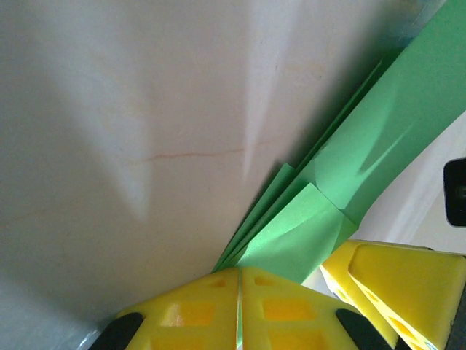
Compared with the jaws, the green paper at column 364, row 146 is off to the right.
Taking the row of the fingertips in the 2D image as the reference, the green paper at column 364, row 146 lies above it.
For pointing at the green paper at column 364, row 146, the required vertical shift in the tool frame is up.
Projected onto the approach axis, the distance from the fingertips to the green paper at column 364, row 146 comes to 2.8 cm.
